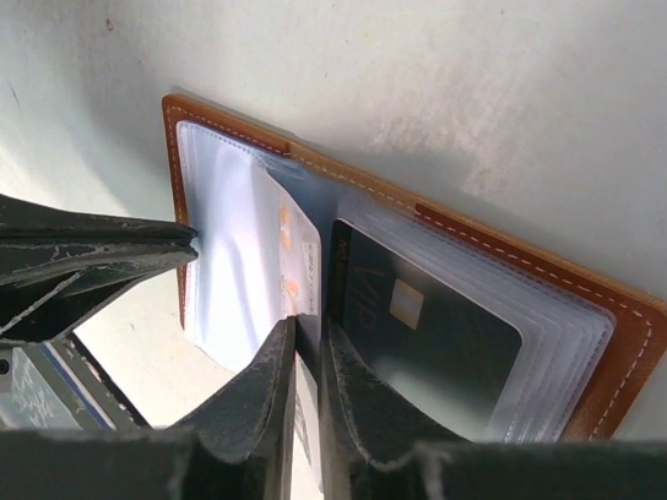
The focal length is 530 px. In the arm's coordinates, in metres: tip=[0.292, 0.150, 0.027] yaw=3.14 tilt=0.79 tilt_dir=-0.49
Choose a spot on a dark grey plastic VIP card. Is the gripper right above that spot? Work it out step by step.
Dark grey plastic VIP card: pixel (433, 342)
Going straight down, the gripper lands at: (347, 302)
Offset right in the image ≈ 0.037 m
Offset up in the image ≈ 0.013 m (as if seen from straight overhead; perspective puts the point's pixel below the landing spot)
Image right, in the arm's axes = (cos(yaw), sin(yaw)) = (cos(3.14), sin(3.14)) = (-1.000, 0.002)
Image up, in the arm's axes = (-sin(yaw), cos(yaw)) = (-0.002, -1.000)
Move = offset right × image right + offset up × image up = 0.037 × (-1.000, 0.002) + 0.013 × (-0.002, -1.000) = (-0.037, -0.013) m
Target = tip + move = (0.292, 0.150) + (-0.037, -0.013) = (0.255, 0.137) m
Length of the move = √((-0.037)² + (-0.013)²) = 0.039 m
Lined up (within 0.02 m)? 0.039 ≥ 0.02, so no
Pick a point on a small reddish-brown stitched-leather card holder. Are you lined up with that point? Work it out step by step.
Small reddish-brown stitched-leather card holder: pixel (264, 193)
Going straight down, the gripper lands at: (347, 302)
Offset right in the image ≈ -0.025 m
Offset up in the image ≈ 0.031 m
Image right, in the arm's axes = (cos(yaw), sin(yaw)) = (cos(3.14), sin(3.14)) = (-1.000, 0.002)
Image up, in the arm's axes = (-sin(yaw), cos(yaw)) = (-0.002, -1.000)
Move = offset right × image right + offset up × image up = -0.025 × (-1.000, 0.002) + 0.031 × (-0.002, -1.000) = (0.025, -0.031) m
Target = tip + move = (0.292, 0.150) + (0.025, -0.031) = (0.317, 0.119) m
Length of the move = √(0.025² + (-0.031)²) = 0.040 m
Lined up (within 0.02 m)? 0.040 ≥ 0.02, so no
